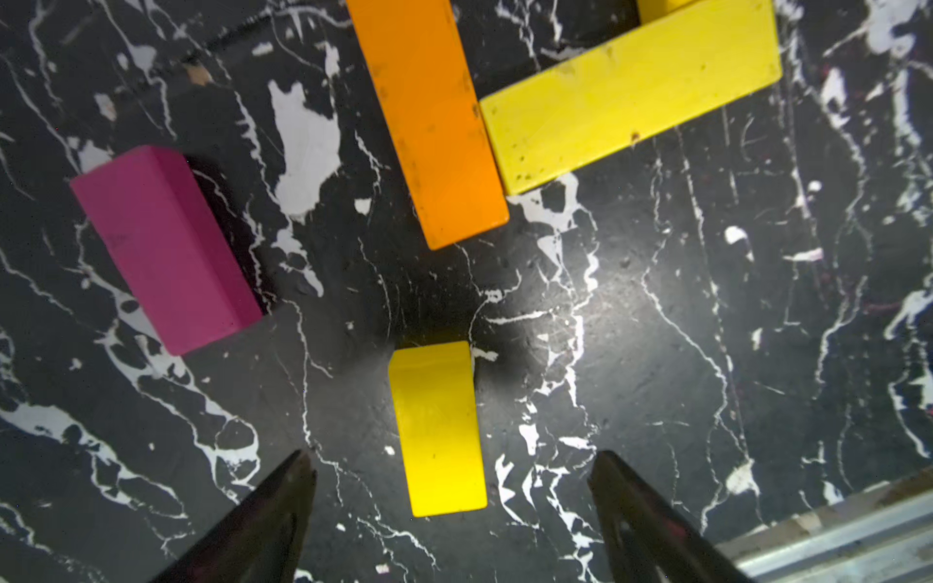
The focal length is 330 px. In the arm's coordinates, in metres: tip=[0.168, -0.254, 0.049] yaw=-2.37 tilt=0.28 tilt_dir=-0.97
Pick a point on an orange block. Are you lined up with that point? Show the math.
Orange block: at (406, 31)
Where the gripper would land: (454, 434)
Error right in the picture ~ -0.013 m
Error up in the picture ~ 0.117 m
Picture right, in the arm's axes = (cos(yaw), sin(yaw)) = (cos(-2.37), sin(-2.37)) = (-0.717, -0.697)
Picture up, in the arm's axes = (-sin(yaw), cos(yaw)) = (0.697, -0.717)
Move = error right * picture right + error up * picture up = -0.013 * (-0.717, -0.697) + 0.117 * (0.697, -0.717) = (0.091, -0.075) m
Target = tip + move = (0.168, -0.254) + (0.091, -0.075) = (0.259, -0.329) m
Length of the move = sqrt(0.091**2 + (-0.075)**2) = 0.118 m
Lined up (within 0.02 m)? 0.118 >= 0.02, so no
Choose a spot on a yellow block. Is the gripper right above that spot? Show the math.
Yellow block: at (429, 371)
Where the gripper would land: (454, 434)
Error right in the picture ~ -0.008 m
Error up in the picture ~ 0.020 m
Picture right, in the arm's axes = (cos(yaw), sin(yaw)) = (cos(-2.37), sin(-2.37)) = (-0.717, -0.697)
Picture up, in the arm's axes = (-sin(yaw), cos(yaw)) = (0.697, -0.717)
Move = error right * picture right + error up * picture up = -0.008 * (-0.717, -0.697) + 0.020 * (0.697, -0.717) = (0.020, -0.009) m
Target = tip + move = (0.168, -0.254) + (0.020, -0.009) = (0.188, -0.263) m
Length of the move = sqrt(0.020**2 + (-0.009)**2) = 0.022 m
Lined up (within 0.02 m)? 0.022 >= 0.02, so no
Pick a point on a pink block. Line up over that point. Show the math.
Pink block: at (141, 197)
Where the gripper would land: (454, 434)
Error right in the picture ~ -0.099 m
Error up in the picture ~ 0.074 m
Picture right, in the arm's axes = (cos(yaw), sin(yaw)) = (cos(-2.37), sin(-2.37)) = (-0.717, -0.697)
Picture up, in the arm's axes = (-sin(yaw), cos(yaw)) = (0.697, -0.717)
Move = error right * picture right + error up * picture up = -0.099 * (-0.717, -0.697) + 0.074 * (0.697, -0.717) = (0.123, 0.016) m
Target = tip + move = (0.168, -0.254) + (0.123, 0.016) = (0.291, -0.238) m
Length of the move = sqrt(0.123**2 + 0.016**2) = 0.124 m
Lined up before the move (within 0.02 m)? 0.124 >= 0.02, so no
